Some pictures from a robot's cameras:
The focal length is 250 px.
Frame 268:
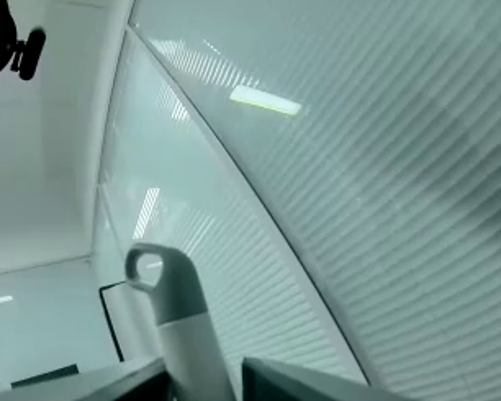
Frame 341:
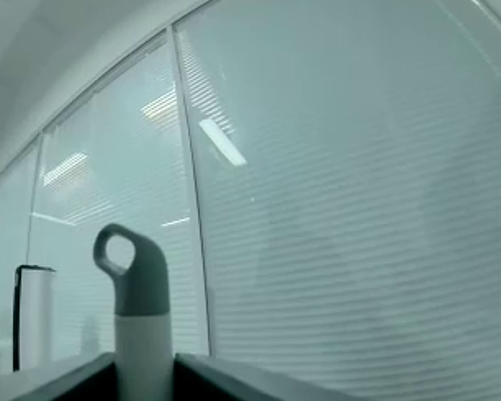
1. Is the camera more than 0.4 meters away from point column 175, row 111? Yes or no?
yes
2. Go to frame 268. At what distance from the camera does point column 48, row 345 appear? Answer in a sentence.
Point column 48, row 345 sits 1.463 meters from the camera.
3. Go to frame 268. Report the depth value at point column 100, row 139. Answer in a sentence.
In camera coordinates, point column 100, row 139 has a depth of 1.421 meters.
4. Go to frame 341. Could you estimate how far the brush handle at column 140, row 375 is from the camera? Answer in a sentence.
The camera is separated from the brush handle at column 140, row 375 by 0.066 meters.
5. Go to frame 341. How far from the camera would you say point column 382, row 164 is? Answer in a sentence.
The camera sees point column 382, row 164 at a depth of 0.610 meters.
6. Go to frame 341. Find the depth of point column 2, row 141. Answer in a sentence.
Relative to the camera, point column 2, row 141 sits at a depth of 1.521 meters.
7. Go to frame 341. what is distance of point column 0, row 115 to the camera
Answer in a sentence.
The depth of point column 0, row 115 is 1.642 meters.
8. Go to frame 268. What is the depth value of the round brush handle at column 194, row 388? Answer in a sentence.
Looking through the camera, the round brush handle at column 194, row 388 is about 0.073 meters away.
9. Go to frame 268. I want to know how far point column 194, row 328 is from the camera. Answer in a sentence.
The camera is separated from point column 194, row 328 by 0.081 meters.
